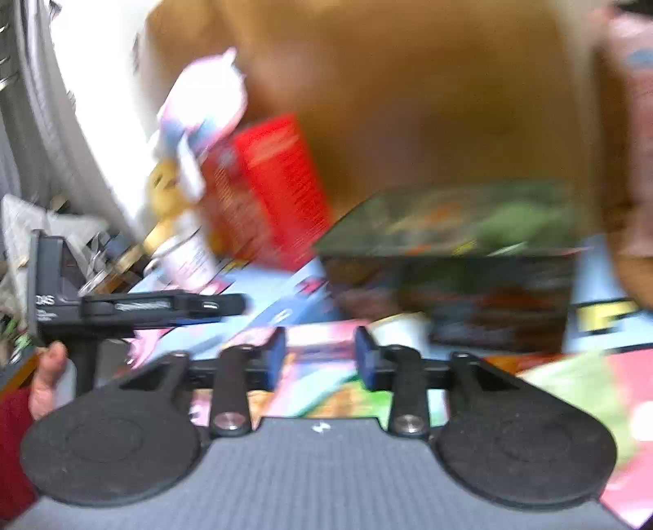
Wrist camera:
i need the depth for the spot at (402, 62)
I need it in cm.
Approximately 27.7cm.
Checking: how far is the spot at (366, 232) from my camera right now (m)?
0.235m from the camera.
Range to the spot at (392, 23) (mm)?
Looks like 250mm.
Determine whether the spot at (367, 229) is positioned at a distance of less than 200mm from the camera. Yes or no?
No.
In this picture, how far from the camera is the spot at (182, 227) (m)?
The camera is 0.518m from the spot at (182, 227).
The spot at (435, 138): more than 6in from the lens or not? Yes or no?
Yes.
